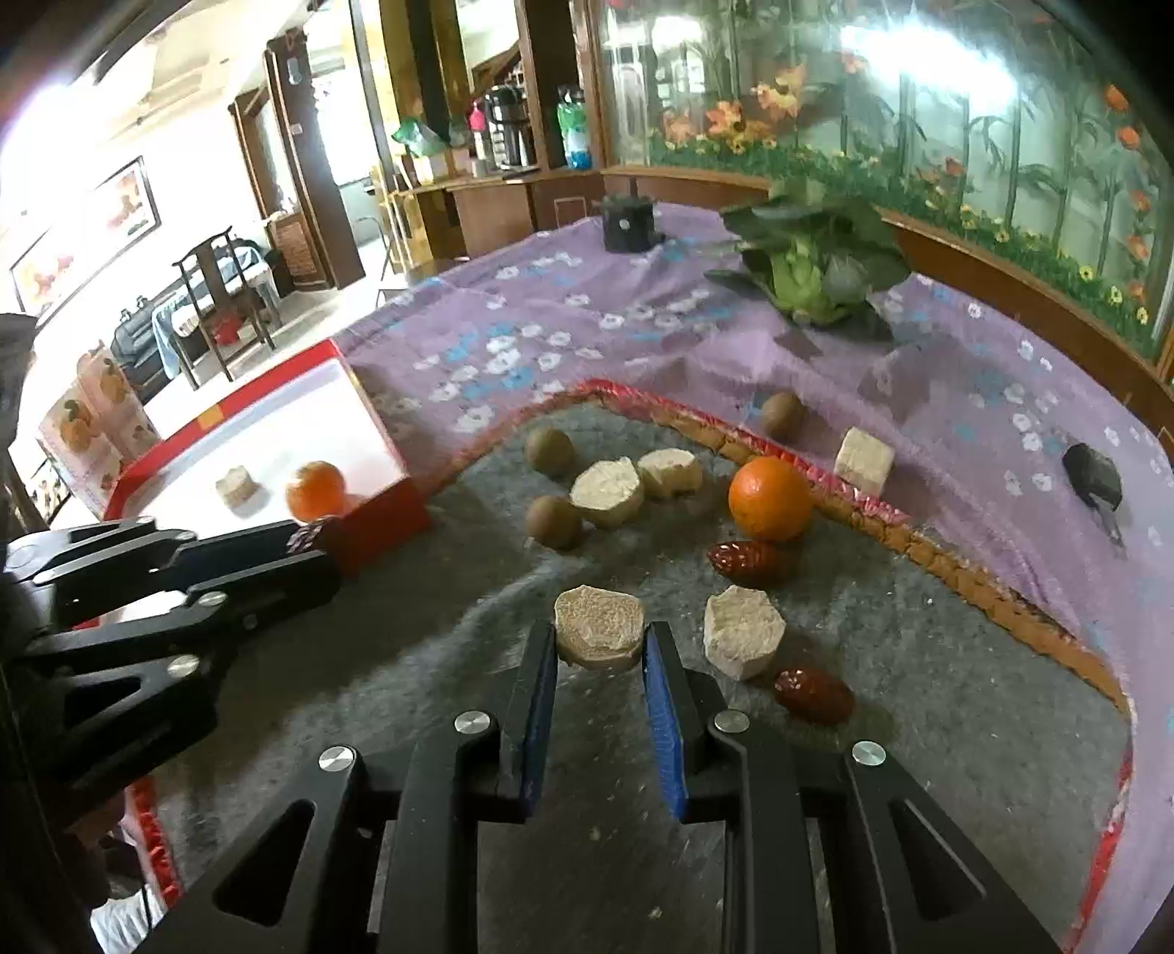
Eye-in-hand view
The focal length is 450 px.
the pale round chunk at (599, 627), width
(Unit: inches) Roughly 0.9 inches.
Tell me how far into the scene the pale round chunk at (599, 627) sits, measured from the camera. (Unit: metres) Roughly 0.118 metres.
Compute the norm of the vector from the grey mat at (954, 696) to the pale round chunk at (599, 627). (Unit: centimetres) Roughly 14.8 centimetres.
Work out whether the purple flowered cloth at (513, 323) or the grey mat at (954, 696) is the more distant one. The purple flowered cloth.
